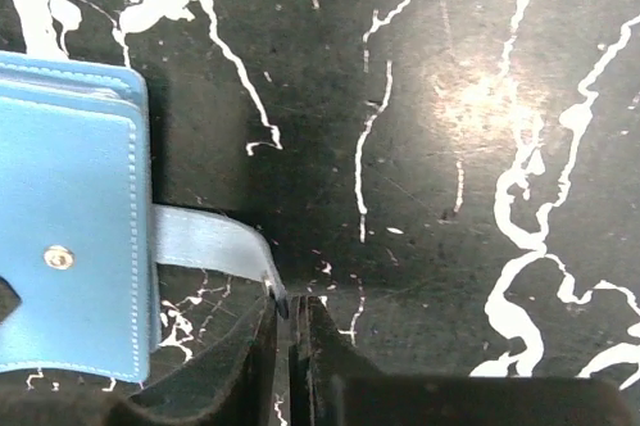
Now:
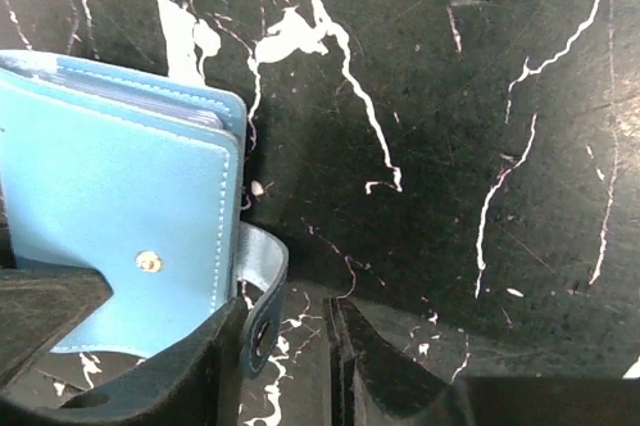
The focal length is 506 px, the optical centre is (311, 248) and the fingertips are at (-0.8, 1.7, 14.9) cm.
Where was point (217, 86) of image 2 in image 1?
[100, 61]
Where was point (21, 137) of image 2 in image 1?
out of view
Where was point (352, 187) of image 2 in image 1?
[234, 151]
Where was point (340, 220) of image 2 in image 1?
[226, 185]
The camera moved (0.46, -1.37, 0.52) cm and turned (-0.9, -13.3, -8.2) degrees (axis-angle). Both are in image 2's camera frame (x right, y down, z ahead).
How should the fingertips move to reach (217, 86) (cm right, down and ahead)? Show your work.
Same point in image 1: (100, 61)
Lens distortion: small
Corrected for the turn = (100, 61) rotated by (0.9, 13.3, 8.2) degrees = (254, 45)
Disparity in y = 45 - 86 = -41 px
Pixels from centre = 45 - 248 = -203 px
Depth = (focal length · move down - pixels from centre · move ahead) / disparity = (506 · (-1.37) - (-203) · 0.52) / (-41) = (-693.22 - (-105.56)) / (-41) = -587.66 / (-41) = 14.3 cm
Right of the camera = (x - centre x) · depth / focal length = (217 - 311) · 14.3 / 506 = -2.7 cm
Down from the camera = (y - centre y) · depth / focal length = (86 - 248) · 14.3 / 506 = -4.6 cm
Offset = (right, down, depth) - fingertips = (-2.7, -4.6, 14.3) - (-0.8, 1.7, 14.9) = (-1.9, -6.3, -0.6) cm
Between the fingers? no
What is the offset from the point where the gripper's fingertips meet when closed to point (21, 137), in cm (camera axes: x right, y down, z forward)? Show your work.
Same point in image 1: out of view, so can't triangulate
Depth by eye ≈ 13.8 cm
Right of the camera = (x - centre x) · depth / focal length = (21 - 311) · 13.8 / 506 = -7.9 cm
Down from the camera = (y - centre y) · depth / focal length = (137 - 248) · 13.8 / 506 = -3.0 cm
Offset = (right, down, depth) - fingertips = (-7.9, -3.0, 13.8) - (-0.8, 1.7, 14.9) = (-7.1, -4.7, -1.1) cm
Between the fingers? no
